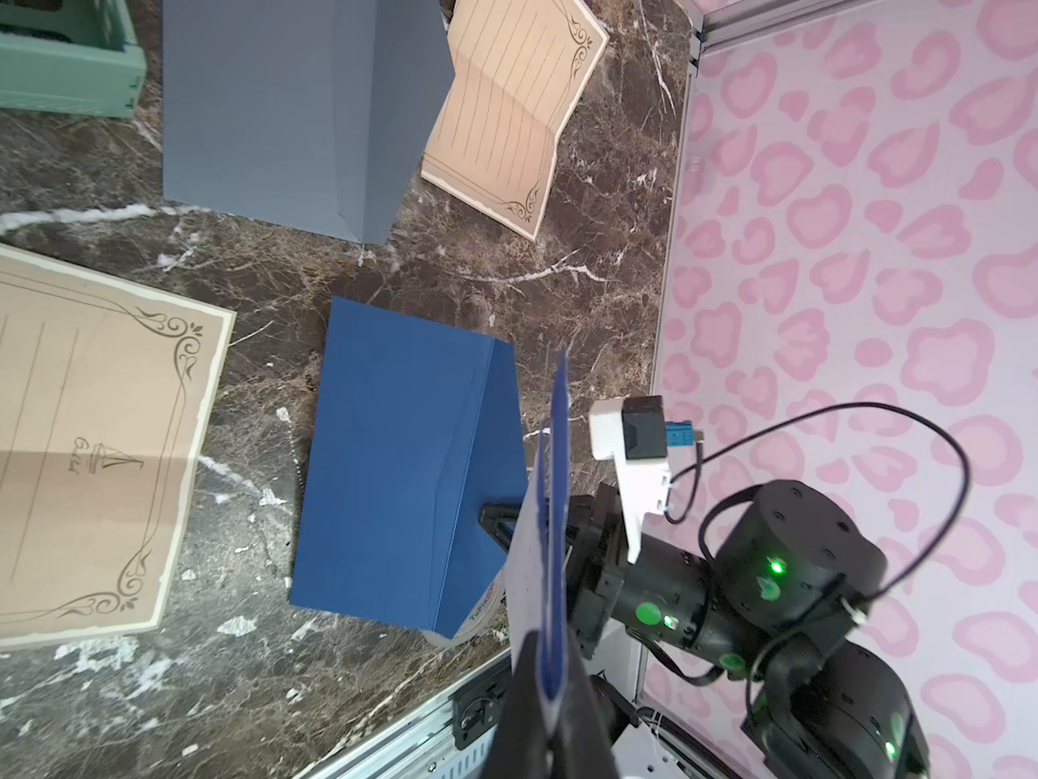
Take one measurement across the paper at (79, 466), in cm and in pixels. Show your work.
Real size: about 18.7 cm
Opposite edges: (79, 268), (79, 635)
Size in pixels = 635 - 268 = 367 px
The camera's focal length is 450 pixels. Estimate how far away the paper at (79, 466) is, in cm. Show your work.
Depth = focal length * real size / size in pixels = 450 * 18.7 / 367 = 22.9 cm
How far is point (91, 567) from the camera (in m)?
0.245
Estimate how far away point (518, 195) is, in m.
0.411
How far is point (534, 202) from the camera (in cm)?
42.4
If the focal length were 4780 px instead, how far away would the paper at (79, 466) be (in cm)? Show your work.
Depth = focal length * real size / size in pixels = 4780 * 18.7 / 367 = 243.6 cm
